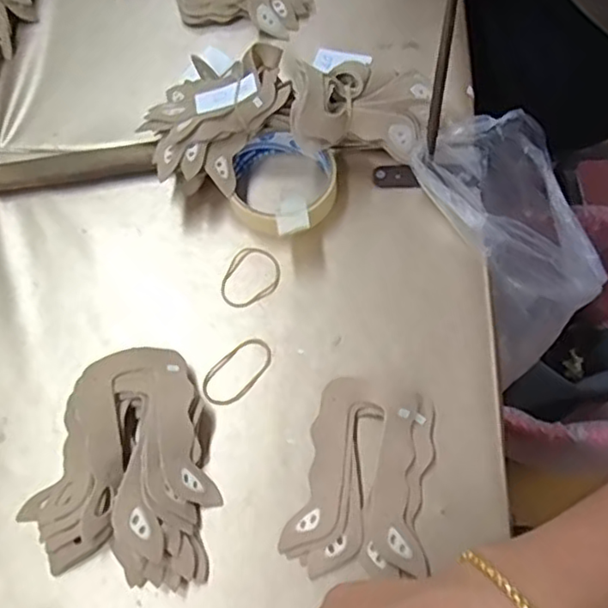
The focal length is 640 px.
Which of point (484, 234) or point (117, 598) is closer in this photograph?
point (117, 598)

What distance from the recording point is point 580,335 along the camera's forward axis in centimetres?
93.2

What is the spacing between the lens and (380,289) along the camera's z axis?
46.6 cm

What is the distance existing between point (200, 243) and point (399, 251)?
0.501 ft

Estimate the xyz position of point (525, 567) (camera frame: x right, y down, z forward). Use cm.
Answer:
(8.9, 10.6, 25.6)

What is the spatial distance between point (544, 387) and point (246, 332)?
0.56 meters

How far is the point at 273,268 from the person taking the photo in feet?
1.56

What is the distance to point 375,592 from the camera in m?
0.27

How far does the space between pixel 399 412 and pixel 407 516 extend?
0.06m

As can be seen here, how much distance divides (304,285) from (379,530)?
0.18 m

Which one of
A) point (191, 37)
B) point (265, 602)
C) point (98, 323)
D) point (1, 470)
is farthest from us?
point (191, 37)

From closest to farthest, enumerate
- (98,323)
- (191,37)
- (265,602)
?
(265,602), (98,323), (191,37)

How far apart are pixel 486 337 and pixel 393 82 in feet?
0.68

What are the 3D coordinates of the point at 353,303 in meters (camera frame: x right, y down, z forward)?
(0.036, 0.000, 0.461)

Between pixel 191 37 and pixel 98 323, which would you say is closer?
pixel 98 323

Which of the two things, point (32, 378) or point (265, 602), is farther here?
point (32, 378)

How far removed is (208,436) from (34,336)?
5.97 inches

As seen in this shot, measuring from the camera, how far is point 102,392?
0.42 m

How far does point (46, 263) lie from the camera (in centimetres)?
49.2

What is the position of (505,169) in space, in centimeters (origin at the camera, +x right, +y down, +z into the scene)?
(17.7, -11.8, 55.8)

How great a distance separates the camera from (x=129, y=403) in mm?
425

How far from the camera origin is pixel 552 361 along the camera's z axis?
93.2 centimetres

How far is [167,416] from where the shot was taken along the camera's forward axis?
407mm
